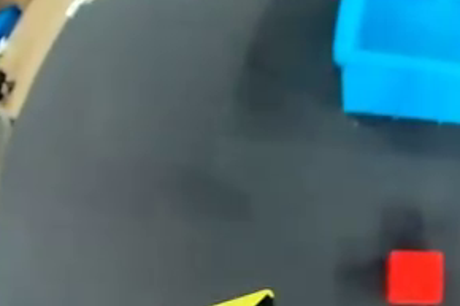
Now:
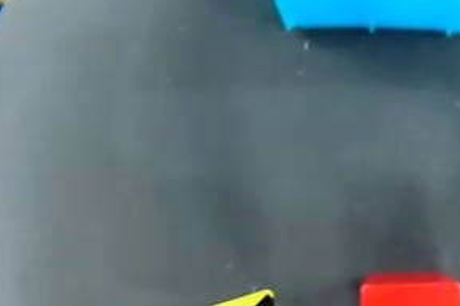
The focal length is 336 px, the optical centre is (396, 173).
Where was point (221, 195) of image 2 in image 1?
[304, 206]
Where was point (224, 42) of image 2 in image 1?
[303, 113]
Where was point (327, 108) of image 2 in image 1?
[369, 162]
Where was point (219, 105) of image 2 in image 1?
[303, 153]
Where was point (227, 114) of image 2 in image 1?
[308, 159]
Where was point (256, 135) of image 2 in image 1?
[327, 173]
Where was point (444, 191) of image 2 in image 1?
[433, 211]
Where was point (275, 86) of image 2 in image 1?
[338, 146]
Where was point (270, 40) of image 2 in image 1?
[334, 117]
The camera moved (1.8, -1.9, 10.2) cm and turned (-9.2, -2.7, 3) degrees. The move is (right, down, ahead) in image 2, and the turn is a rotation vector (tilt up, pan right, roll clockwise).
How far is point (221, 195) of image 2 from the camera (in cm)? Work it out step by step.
In image 1: (304, 206)
Lens distortion: too large to triangulate
Estimated depth ≈ 11.9 cm
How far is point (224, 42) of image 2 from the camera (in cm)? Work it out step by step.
In image 1: (303, 113)
Lens distortion: too large to triangulate
Estimated depth ≈ 13.0 cm
